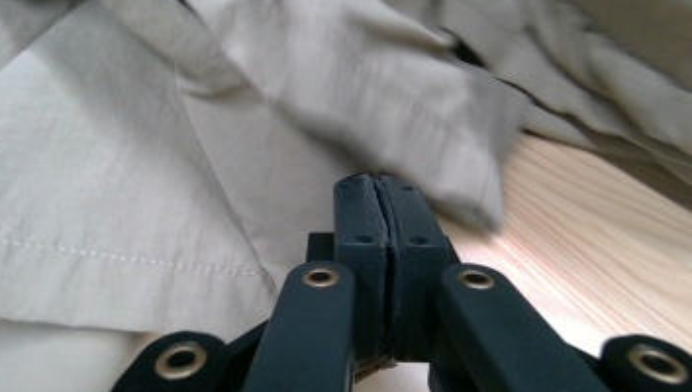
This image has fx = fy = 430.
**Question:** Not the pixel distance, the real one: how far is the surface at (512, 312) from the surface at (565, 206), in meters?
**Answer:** Approximately 0.10 meters.

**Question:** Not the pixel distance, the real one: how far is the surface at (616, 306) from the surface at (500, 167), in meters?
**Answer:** Approximately 0.06 meters.

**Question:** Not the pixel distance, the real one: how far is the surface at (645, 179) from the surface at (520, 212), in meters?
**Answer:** Approximately 0.05 meters.

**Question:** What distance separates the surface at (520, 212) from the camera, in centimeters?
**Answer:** I'd estimate 14 centimeters.

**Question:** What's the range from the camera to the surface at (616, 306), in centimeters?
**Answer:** About 13 centimeters.

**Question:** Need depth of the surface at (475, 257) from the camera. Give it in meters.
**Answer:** The depth is 0.13 meters.

